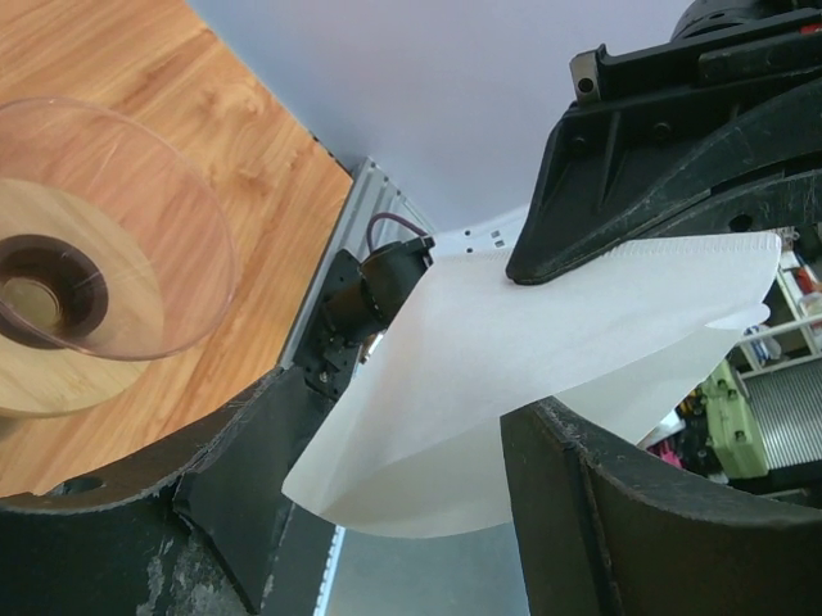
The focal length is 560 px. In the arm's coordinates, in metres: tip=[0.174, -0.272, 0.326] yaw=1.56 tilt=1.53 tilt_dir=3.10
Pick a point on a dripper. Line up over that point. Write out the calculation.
Dripper: at (90, 232)
Where the gripper would land: (395, 378)
Gap right in the picture ≈ -0.054 m
Gap up in the picture ≈ 0.133 m
Picture right, in the arm's axes = (cos(yaw), sin(yaw)) = (cos(1.56), sin(1.56)) = (0.011, 1.000)
Picture up, in the arm's axes = (-sin(yaw), cos(yaw)) = (-1.000, 0.011)
Move = gap right × picture right + gap up × picture up = -0.054 × (0.011, 1.000) + 0.133 × (-1.000, 0.011) = (-0.134, -0.053) m
Goal = tip + move = (0.174, -0.272) + (-0.134, -0.053) = (0.040, -0.325) m
Distance to move = √((-0.134)² + (-0.053)²) = 0.144 m
Lined up already (within 0.02 m)? 0.144 ≥ 0.02, so no
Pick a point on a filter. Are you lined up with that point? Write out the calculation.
Filter: at (538, 374)
Where the gripper would land: (395, 378)
Gap right in the picture ≈ 0.014 m
Gap up in the picture ≈ -0.006 m
Picture right, in the arm's axes = (cos(yaw), sin(yaw)) = (cos(1.56), sin(1.56)) = (0.011, 1.000)
Picture up, in the arm's axes = (-sin(yaw), cos(yaw)) = (-1.000, 0.011)
Move = gap right × picture right + gap up × picture up = 0.014 × (0.011, 1.000) + (-0.006) × (-1.000, 0.011) = (0.006, 0.014) m
Goal = tip + move = (0.174, -0.272) + (0.006, 0.014) = (0.180, -0.258) m
Distance to move = √(0.006² + 0.014²) = 0.015 m
Lined up (within 0.02 m)? 0.015 < 0.02, so yes
